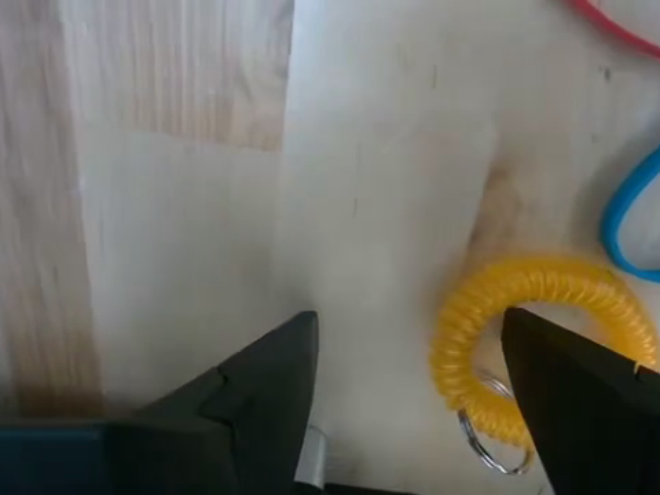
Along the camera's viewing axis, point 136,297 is 11.0 cm out.
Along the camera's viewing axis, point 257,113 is 8.9 cm out.
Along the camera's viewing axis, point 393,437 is 12.0 cm out.
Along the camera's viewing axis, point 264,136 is 9.1 cm out.
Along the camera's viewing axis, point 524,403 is 9.1 cm out.
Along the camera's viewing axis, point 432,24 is 7.9 cm out.
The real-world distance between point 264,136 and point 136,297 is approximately 5.1 cm.
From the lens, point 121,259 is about 10.6 cm away.
